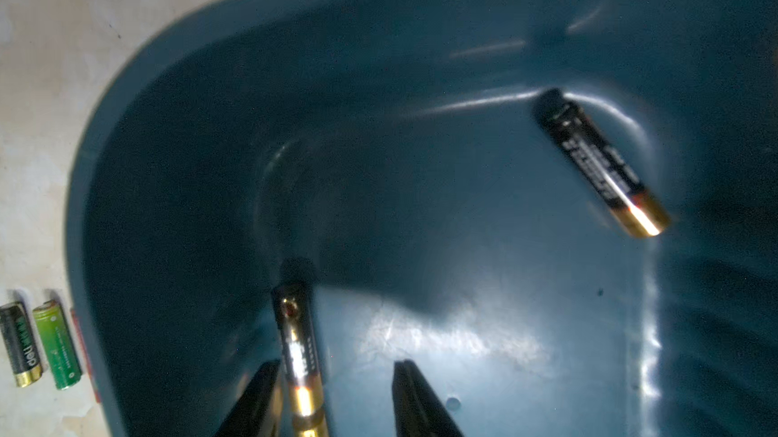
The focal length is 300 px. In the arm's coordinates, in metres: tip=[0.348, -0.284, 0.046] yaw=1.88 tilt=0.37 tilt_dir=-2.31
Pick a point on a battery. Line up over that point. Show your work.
Battery: at (301, 353)
Going straight down, the gripper lands at: (357, 328)
Offset right in the image ≈ -0.021 m
Offset up in the image ≈ -0.008 m
Image right, in the arm's axes = (cos(yaw), sin(yaw)) = (cos(1.88), sin(1.88)) = (-0.304, 0.953)
Image up, in the arm's axes = (-sin(yaw), cos(yaw)) = (-0.953, -0.304)
Move = offset right × image right + offset up × image up = -0.021 × (-0.304, 0.953) + (-0.008) × (-0.953, -0.304) = (0.014, -0.018) m
New position = tip + move = (0.348, -0.284) + (0.014, -0.018) = (0.362, -0.302) m
Length of the move = √(0.014² + (-0.018)²) = 0.023 m
Already lined up (within 0.02 m)? 0.023 ≥ 0.02, so no
